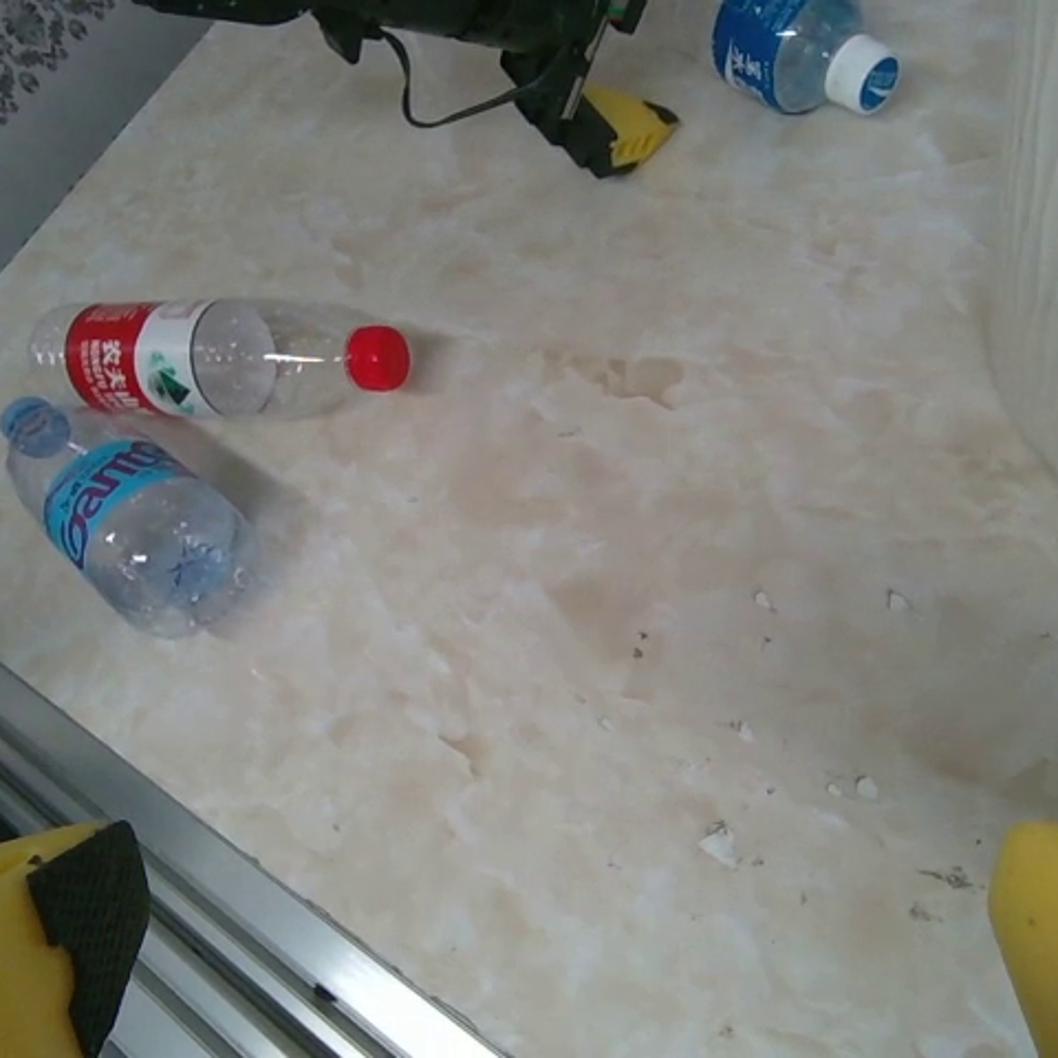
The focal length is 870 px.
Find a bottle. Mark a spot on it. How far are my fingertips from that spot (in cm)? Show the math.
Where the fingertips would meet: pixel (568, 865), depth ≈ 9.3 cm
Bottle: pixel (157, 541), depth ≈ 38.5 cm
Ahead = object depth − fingertip depth = 38.5 − 9.3 = 29.2 cm
Right of the fingertips ≈ -18.1 cm
Down from the fingertips ≈ -3.4 cm
Straight-line distance = √(ahead² + right² + down²) = √(29.2² + (-18.1)² + (-3.4)²) = 34.5 cm
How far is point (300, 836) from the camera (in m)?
0.369
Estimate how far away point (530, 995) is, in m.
0.315
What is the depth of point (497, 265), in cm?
48.2
